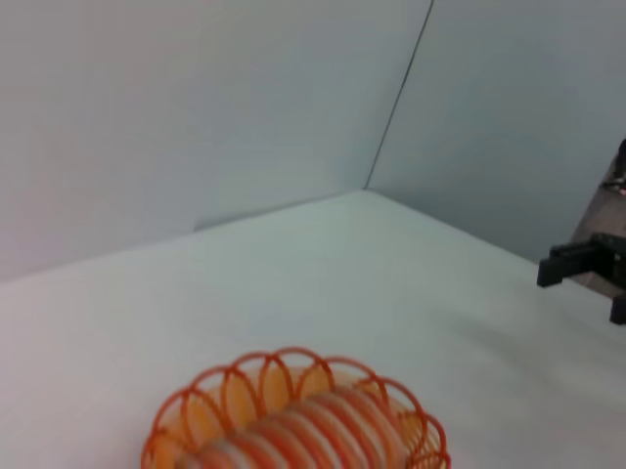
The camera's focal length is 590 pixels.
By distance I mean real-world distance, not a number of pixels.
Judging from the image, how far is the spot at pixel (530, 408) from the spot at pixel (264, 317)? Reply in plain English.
Straight-line distance, the spot at pixel (530, 408) to the spot at pixel (264, 317): 8.9 in.
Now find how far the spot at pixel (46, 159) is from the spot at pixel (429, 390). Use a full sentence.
The direct distance between the spot at pixel (429, 390) and the spot at pixel (46, 159) works out to 13.0 in.
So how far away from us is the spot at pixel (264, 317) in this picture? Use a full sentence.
The estimated depth of the spot at pixel (264, 317) from the camera is 19.4 in.
